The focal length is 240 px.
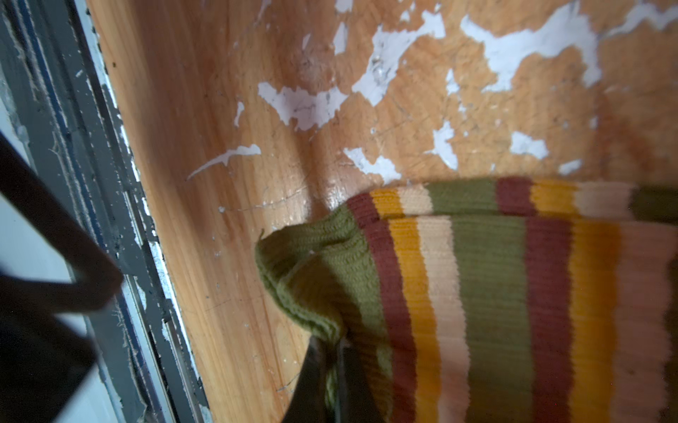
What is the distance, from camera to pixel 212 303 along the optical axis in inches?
5.33

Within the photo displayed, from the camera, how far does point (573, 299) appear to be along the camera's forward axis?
66mm

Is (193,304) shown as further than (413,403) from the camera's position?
Yes

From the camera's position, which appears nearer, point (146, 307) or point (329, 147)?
point (329, 147)

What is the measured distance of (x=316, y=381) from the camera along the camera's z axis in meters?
0.07

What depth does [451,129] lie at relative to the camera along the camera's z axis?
3.00 inches

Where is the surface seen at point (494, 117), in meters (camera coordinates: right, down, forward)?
(0.049, -0.024, 0.071)

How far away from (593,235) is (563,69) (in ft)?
0.14

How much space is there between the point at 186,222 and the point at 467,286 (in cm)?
13.6

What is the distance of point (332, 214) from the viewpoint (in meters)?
0.09

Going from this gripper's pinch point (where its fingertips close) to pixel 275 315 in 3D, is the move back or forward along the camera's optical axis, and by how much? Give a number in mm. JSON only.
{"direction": "forward", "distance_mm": 24}

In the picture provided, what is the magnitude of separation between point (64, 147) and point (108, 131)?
0.05m

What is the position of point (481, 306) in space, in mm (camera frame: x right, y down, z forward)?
(48, 31, 75)

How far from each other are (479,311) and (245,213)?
10.0 centimetres

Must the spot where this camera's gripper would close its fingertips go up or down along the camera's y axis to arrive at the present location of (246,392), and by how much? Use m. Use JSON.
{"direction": "down", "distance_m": 0.053}

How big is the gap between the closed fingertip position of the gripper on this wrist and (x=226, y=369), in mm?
88

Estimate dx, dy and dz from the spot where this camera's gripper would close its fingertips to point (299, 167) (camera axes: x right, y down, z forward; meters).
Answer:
(-0.012, -0.065, 0.004)

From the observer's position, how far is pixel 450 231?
2.94 inches

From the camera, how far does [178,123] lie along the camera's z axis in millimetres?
120

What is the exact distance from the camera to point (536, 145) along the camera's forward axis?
0.07 metres

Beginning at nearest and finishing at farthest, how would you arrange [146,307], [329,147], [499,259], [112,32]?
[499,259], [329,147], [112,32], [146,307]

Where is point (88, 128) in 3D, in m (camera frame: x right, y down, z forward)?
(-0.159, -0.047, 0.155)

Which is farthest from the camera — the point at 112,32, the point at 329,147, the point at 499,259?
the point at 112,32

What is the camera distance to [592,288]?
0.208 feet

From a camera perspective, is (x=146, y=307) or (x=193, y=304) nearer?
(x=193, y=304)

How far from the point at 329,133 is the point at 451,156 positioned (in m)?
0.04

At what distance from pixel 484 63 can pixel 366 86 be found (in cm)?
3.5
